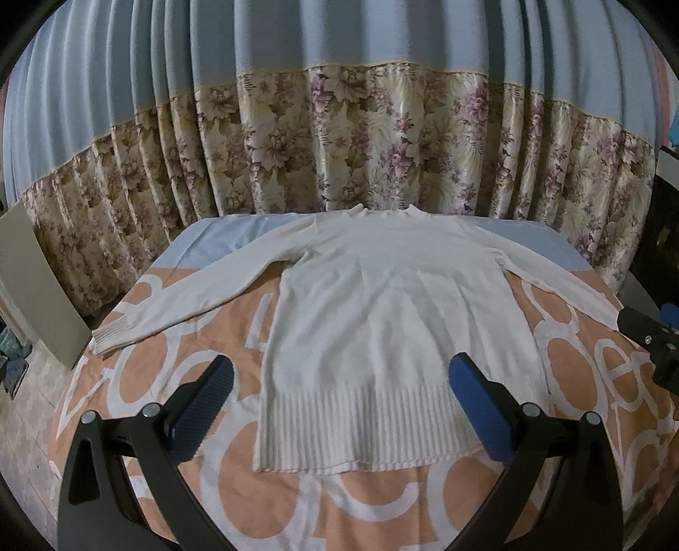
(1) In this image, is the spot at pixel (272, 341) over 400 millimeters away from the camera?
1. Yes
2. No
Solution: 2
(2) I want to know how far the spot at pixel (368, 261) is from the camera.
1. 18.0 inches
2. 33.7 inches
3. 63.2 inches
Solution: 1
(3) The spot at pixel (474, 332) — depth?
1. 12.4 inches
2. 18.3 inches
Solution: 1
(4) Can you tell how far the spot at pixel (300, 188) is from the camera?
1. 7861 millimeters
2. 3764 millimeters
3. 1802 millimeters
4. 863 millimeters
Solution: 4
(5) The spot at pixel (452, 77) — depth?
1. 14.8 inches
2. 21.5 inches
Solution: 2
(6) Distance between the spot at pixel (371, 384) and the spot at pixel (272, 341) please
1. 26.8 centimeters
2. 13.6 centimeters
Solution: 2
